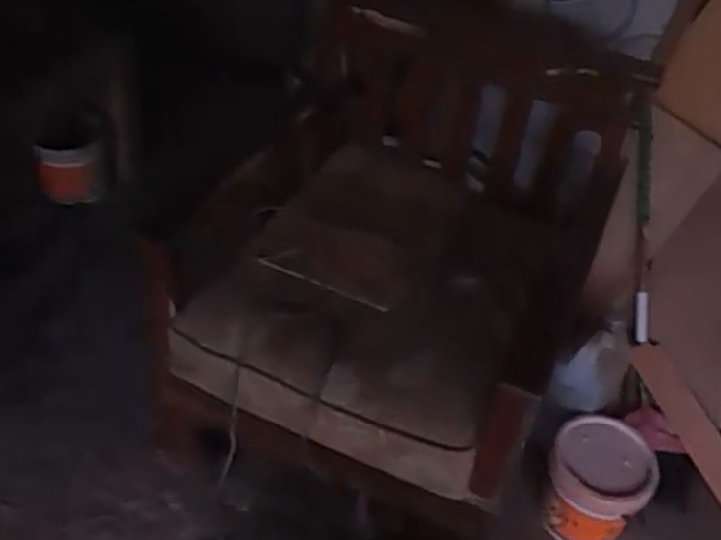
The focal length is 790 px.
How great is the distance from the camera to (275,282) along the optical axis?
4.544 feet

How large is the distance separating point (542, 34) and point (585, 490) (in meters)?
0.843

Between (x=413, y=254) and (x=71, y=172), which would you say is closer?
(x=413, y=254)

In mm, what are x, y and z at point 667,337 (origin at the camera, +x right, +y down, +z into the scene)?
(671, 147, 1691)

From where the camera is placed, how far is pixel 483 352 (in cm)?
128.6

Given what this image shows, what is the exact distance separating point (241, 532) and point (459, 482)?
1.640 ft

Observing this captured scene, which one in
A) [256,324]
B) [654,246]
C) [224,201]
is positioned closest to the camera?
[256,324]

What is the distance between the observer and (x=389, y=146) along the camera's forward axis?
5.957 feet

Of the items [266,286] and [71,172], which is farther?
[71,172]

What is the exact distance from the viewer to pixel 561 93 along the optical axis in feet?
4.819

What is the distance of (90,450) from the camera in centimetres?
158.2

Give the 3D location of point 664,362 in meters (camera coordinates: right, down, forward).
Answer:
(0.667, 0.203, 1.697)

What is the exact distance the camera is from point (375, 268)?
4.591ft

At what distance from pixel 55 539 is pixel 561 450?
37.14 inches

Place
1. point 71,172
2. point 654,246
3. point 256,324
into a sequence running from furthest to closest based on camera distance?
point 71,172 > point 654,246 > point 256,324

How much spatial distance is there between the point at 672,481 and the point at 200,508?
959mm

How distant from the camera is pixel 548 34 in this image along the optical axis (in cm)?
144.0

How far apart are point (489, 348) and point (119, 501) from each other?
2.546 feet

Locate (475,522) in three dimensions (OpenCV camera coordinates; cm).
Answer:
(21.6, 47.0, 146.9)

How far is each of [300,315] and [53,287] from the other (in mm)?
676

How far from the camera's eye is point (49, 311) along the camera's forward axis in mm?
1714

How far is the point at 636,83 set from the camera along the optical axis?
1396 millimetres

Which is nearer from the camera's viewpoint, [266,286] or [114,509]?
[266,286]
